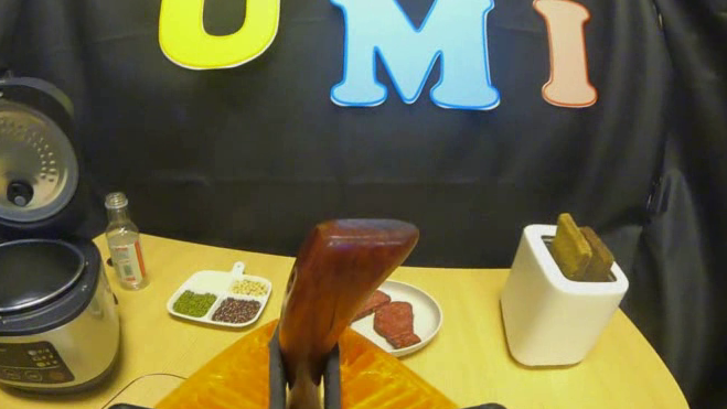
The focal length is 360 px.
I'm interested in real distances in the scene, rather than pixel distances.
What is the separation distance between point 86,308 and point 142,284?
283 millimetres

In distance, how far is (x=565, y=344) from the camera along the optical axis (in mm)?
376

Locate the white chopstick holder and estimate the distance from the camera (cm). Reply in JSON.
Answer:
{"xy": [559, 311], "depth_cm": 36.4}

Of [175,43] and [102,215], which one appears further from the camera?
[102,215]

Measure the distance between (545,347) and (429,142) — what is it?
0.511 meters

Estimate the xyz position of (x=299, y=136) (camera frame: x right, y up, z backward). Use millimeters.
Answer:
(-131, 161, -714)

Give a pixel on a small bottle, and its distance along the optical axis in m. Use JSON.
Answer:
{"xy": [125, 243], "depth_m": 0.484}

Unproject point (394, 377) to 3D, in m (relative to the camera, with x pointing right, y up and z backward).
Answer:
(0.012, -0.064, -0.103)

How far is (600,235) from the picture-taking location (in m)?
0.809

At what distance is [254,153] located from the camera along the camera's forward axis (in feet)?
2.357

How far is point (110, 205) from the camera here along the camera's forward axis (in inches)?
18.20

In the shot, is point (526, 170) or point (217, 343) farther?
point (526, 170)

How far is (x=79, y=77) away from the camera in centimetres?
61.1

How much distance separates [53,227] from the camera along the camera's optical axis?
1.077 ft

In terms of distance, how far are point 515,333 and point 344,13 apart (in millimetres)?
729

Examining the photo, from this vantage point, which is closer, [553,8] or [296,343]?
[296,343]

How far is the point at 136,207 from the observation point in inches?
28.86

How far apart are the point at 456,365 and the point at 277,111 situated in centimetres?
62.1

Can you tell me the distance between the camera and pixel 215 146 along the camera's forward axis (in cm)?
70.5

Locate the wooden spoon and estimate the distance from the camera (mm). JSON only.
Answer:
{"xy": [334, 278], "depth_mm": 97}

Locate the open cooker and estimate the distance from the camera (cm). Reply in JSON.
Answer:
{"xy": [30, 311], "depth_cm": 21.0}
